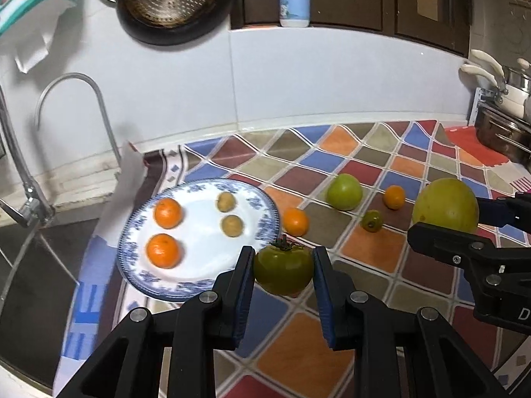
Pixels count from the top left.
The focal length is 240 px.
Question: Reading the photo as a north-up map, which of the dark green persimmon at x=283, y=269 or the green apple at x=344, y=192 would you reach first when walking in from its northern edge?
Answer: the green apple

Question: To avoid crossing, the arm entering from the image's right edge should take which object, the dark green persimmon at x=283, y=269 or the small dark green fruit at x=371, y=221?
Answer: the small dark green fruit

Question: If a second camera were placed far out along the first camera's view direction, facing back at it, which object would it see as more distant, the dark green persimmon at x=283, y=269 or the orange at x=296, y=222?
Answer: the dark green persimmon

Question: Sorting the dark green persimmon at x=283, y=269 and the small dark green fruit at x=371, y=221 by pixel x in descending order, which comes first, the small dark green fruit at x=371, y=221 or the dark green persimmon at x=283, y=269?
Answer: the small dark green fruit

